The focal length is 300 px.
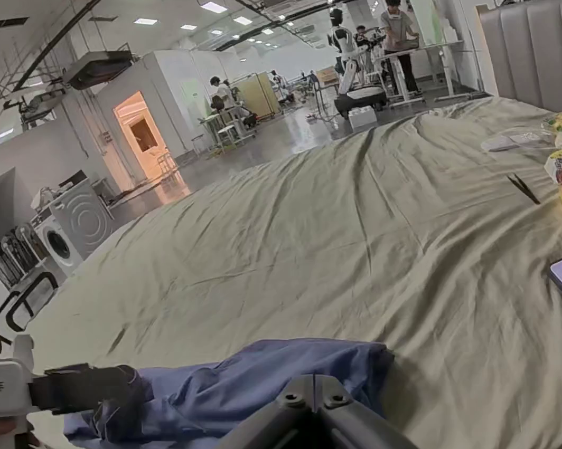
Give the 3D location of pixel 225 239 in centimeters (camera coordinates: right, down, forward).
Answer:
(-12.9, 3.5, 69.6)

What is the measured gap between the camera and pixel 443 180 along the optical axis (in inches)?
21.04

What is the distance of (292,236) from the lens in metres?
0.580

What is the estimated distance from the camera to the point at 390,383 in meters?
0.247

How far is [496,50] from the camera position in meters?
0.781

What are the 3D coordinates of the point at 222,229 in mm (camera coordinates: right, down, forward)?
(-152, 11, 767)

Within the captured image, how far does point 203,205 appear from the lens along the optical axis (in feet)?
3.479

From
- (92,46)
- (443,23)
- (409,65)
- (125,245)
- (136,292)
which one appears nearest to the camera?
(136,292)

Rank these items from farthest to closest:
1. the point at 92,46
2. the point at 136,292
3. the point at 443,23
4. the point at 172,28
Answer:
the point at 172,28
the point at 92,46
the point at 443,23
the point at 136,292

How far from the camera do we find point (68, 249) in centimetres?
245.3

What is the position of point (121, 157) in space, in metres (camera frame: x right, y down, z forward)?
(-4.301, -1.852, 7.328)

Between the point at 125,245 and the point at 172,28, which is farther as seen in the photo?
the point at 172,28

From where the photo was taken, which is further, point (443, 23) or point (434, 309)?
point (443, 23)

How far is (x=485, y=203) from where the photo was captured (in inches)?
16.35

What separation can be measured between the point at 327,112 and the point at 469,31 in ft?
9.586

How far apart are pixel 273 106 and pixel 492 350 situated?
7.280 metres

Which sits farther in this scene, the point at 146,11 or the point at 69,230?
the point at 146,11

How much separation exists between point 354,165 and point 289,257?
390 millimetres

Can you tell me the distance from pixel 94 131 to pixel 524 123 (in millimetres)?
8531

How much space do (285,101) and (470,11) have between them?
5.070m

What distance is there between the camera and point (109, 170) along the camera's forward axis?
274.54 inches

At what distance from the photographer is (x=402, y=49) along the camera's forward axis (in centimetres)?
338.9

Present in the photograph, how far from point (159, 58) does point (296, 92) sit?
11.407 feet
